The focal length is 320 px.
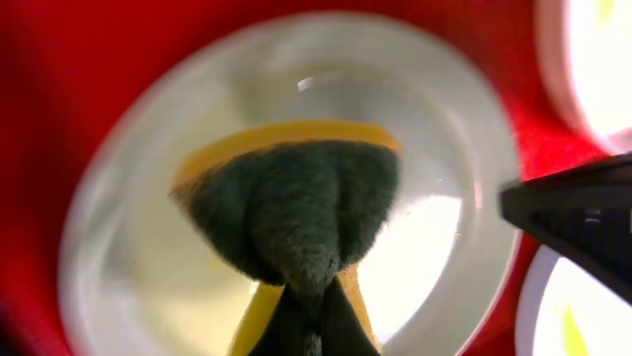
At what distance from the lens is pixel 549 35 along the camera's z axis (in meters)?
0.153

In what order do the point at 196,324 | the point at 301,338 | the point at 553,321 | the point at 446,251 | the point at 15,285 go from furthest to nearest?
the point at 553,321 > the point at 446,251 > the point at 196,324 > the point at 15,285 > the point at 301,338

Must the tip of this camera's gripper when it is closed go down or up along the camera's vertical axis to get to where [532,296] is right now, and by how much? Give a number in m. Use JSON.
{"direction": "down", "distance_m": 0.037}

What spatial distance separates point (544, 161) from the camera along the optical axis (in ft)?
0.575

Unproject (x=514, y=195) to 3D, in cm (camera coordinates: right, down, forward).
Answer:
(8.7, 0.7, 14.0)

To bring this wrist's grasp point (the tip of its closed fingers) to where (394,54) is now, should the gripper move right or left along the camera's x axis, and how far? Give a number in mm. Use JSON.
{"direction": "right", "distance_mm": 32}

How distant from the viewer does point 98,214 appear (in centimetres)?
11.0

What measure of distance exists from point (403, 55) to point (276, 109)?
0.188ft

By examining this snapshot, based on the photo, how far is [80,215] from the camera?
0.108m

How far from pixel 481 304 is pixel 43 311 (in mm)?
206

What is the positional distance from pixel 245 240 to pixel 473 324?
16.2 centimetres

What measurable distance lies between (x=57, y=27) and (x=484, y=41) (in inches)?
6.24

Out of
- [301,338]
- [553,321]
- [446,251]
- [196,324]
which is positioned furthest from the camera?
[553,321]

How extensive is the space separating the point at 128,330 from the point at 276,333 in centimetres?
9.6

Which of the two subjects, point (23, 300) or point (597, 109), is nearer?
point (23, 300)

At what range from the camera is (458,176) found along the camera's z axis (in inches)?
6.20

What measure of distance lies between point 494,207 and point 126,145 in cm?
17.2

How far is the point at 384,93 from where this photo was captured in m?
0.133

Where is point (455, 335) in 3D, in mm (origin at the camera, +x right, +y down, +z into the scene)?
(79, 90, 182)

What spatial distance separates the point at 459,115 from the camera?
0.148 m

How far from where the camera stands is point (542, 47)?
0.153 metres

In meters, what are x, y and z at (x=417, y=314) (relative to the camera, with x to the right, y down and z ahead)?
(0.054, 0.074, 0.174)

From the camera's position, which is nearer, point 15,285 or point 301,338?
point 301,338

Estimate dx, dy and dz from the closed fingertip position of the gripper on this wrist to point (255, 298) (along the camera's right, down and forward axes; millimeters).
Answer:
(-26, 18, 44)

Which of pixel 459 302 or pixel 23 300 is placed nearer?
pixel 23 300

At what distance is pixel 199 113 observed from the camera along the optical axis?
112 millimetres

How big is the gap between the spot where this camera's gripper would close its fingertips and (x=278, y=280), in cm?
1.7
